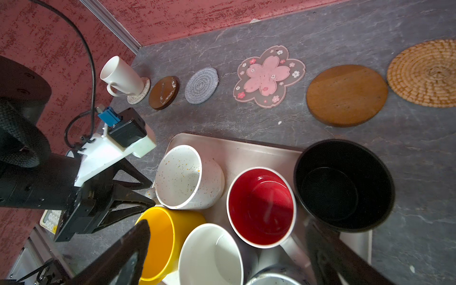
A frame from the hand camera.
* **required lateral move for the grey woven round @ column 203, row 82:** Left
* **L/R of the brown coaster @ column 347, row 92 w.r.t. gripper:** Right
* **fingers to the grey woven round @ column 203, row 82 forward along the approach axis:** 15.3 in
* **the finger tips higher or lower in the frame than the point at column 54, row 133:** Lower
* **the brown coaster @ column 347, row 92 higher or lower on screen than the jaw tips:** Higher
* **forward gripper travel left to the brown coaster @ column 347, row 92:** 8.2 in
